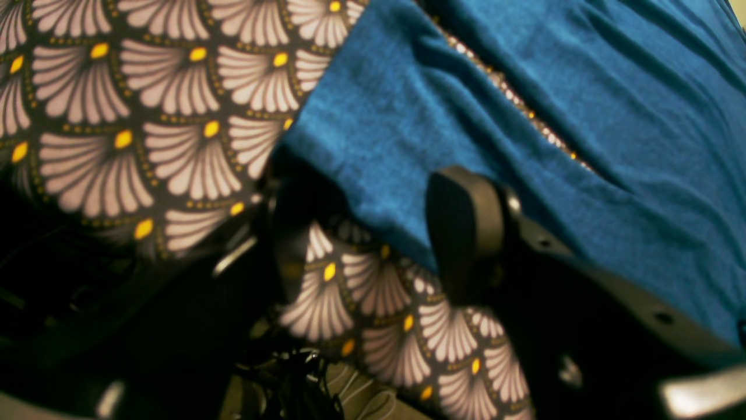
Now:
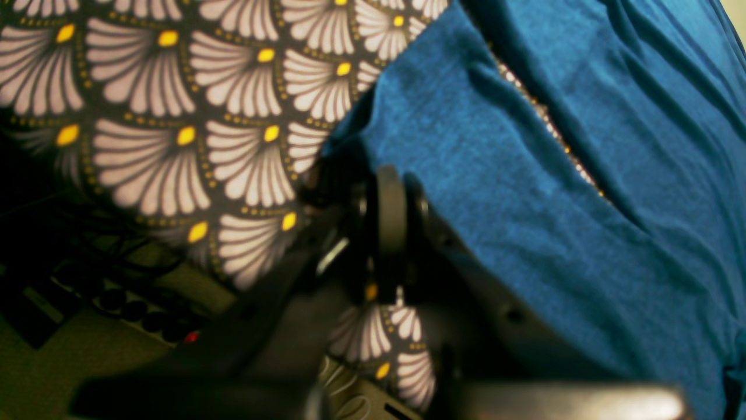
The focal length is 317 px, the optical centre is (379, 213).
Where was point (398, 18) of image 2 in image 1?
[335, 4]
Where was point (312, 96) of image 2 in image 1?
[250, 89]
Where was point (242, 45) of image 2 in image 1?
[172, 47]
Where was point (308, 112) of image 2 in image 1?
[247, 104]
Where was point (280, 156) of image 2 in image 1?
[222, 149]
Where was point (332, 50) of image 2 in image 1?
[266, 42]
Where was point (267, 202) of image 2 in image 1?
[212, 194]
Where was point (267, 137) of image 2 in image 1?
[207, 133]
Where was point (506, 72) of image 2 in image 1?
[456, 44]
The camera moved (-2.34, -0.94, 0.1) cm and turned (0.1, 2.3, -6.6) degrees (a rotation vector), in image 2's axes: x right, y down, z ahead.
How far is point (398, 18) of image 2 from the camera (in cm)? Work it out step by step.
Same point in image 1: (335, 4)
Lens distortion: small
With the camera's turn undone = (335, 4) rotated by (-0.1, -2.3, 6.6) degrees = (346, -1)
Parallax in x = 346 − 398 = -52 px
Pixels from centre = 346 − 379 = -33 px
Depth = (focal length × move right − pixels from centre × move ahead) ÷ parallax = (317 × (-2.34) − (-33) × 0.1) ÷ (-52) = (-741.78 − (-3.3)) ÷ (-52) = -738.48 ÷ (-52) = 14.2 cm
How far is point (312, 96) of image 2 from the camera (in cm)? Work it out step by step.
Same point in image 1: (250, 89)
Lens distortion: small
With the camera's turn undone = (250, 89) rotated by (-0.1, -2.3, 6.6) degrees = (250, 73)
Parallax in x = 250 − 312 = -62 px
Pixels from centre = 250 − 379 = -129 px
Depth = (focal length × move right − pixels from centre × move ahead) ÷ parallax = (317 × (-2.34) − (-129) × 0.1) ÷ (-62) = (-741.78 − (-12.9)) ÷ (-62) = -728.88 ÷ (-62) = 11.8 cm
